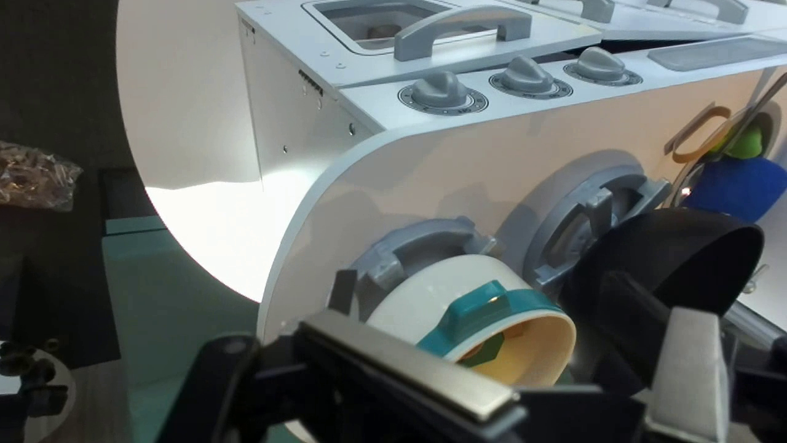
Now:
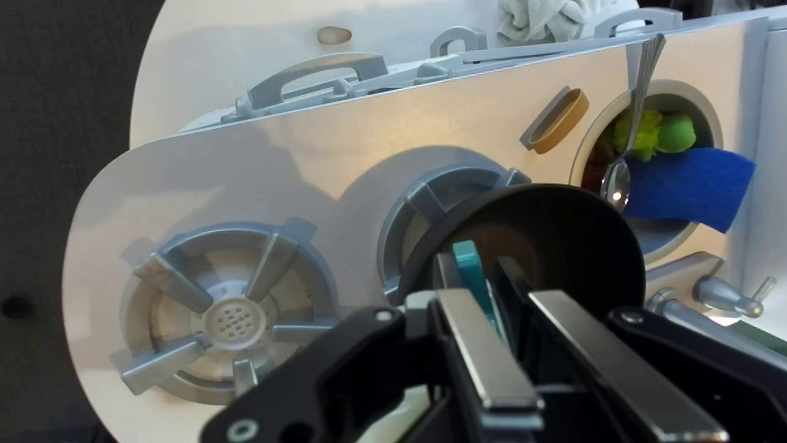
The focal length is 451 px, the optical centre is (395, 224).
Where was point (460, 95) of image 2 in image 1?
[647, 103]
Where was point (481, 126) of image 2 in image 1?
[647, 133]
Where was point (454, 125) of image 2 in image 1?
[630, 131]
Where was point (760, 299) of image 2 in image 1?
[755, 280]
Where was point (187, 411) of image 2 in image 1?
hidden
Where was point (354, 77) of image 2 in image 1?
[495, 34]
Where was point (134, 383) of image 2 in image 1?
hidden
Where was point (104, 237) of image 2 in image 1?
[330, 232]
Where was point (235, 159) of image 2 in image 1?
[466, 157]
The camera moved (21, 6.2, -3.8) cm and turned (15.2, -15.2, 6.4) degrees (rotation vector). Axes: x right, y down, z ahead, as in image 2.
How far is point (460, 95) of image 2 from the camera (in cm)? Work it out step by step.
Same point in image 1: (647, 103)
Lens distortion: small
With the camera's turn undone = (647, 103) rotated by (-15.2, 15.2, -6.4) degrees = (805, 175)
Shift in x = 805 - 460 = 345 px
Pixels from centre = 805 - 395 = 410 px
Depth = (focal length × move right - pixels from centre × move ahead) / shift = (451 × 21 - 410 × (-3.8)) / 345 = (9471 - (-1558)) / 345 = 11029 / 345 = 32.0 cm
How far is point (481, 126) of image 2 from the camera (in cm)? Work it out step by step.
Same point in image 1: (647, 133)
Lens distortion: small
With the camera's turn undone = (647, 133) rotated by (-15.2, 15.2, -6.4) degrees = (817, 208)
Shift in x = 817 - 481 = 336 px
Pixels from centre = 817 - 395 = 422 px
Depth = (focal length × move right - pixels from centre × move ahead) / shift = (451 × 21 - 422 × (-3.8)) / 336 = (9471 - (-1603.6)) / 336 = 11074.6 / 336 = 33.0 cm
